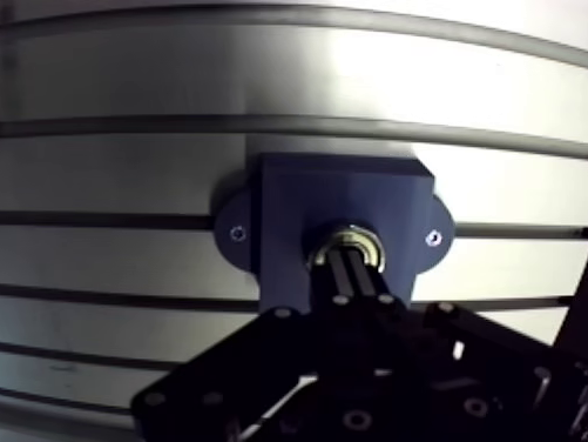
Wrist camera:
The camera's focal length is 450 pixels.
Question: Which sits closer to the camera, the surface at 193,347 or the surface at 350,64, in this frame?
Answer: The surface at 350,64.

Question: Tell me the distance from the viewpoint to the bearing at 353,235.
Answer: 18.8 cm.

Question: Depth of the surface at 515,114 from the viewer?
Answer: 20.1 cm.

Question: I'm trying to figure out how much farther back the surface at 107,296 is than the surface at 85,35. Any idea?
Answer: 6.7 cm.

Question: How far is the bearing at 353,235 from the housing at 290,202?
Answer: 3.0 cm.

